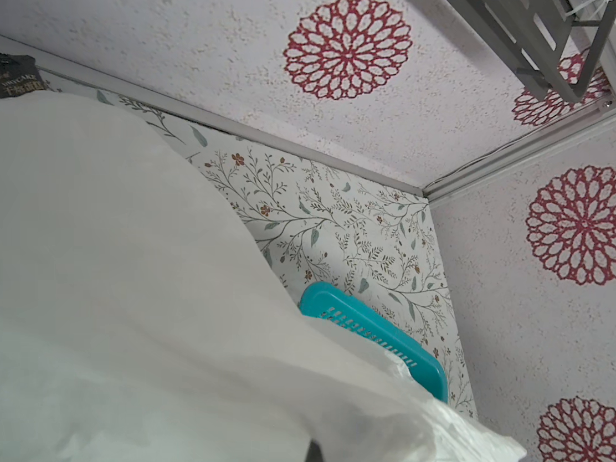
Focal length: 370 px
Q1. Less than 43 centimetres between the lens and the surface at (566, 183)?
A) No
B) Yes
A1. A)

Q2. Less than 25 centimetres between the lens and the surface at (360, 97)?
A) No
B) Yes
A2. A)

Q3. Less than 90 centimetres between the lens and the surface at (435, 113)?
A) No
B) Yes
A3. B)

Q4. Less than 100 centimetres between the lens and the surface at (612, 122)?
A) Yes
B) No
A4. A)

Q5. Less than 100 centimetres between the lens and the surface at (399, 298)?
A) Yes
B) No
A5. A)

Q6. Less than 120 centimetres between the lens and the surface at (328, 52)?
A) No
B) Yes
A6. B)

